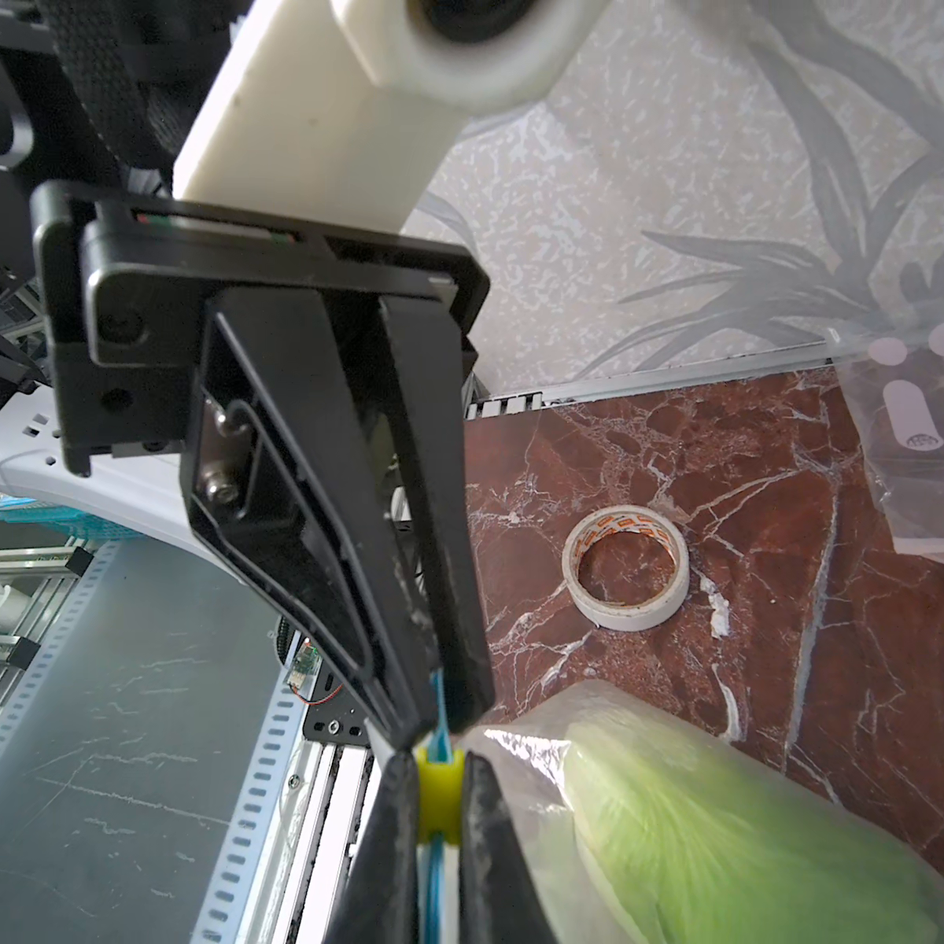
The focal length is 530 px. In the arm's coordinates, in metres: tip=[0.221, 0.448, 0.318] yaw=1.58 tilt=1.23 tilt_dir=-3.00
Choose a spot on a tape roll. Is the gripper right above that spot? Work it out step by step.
Tape roll: at (626, 617)
Where the gripper would land: (436, 778)
Gap right in the image: about 0.045 m
Gap up in the image: about 0.167 m
Image right, in the arm's axes = (cos(yaw), sin(yaw)) = (cos(1.58), sin(1.58)) = (-0.009, 1.000)
Image up, in the arm's axes = (-sin(yaw), cos(yaw)) = (-1.000, -0.009)
Move = gap right * image right + gap up * image up = 0.045 * (-0.009, 1.000) + 0.167 * (-1.000, -0.009) = (-0.167, 0.043) m
Goal = tip + move = (0.221, 0.448) + (-0.167, 0.043) = (0.054, 0.491) m
Length of the move = sqrt((-0.167)^2 + 0.043^2) = 0.172 m
Lined up (within 0.02 m)? 0.172 >= 0.02, so no
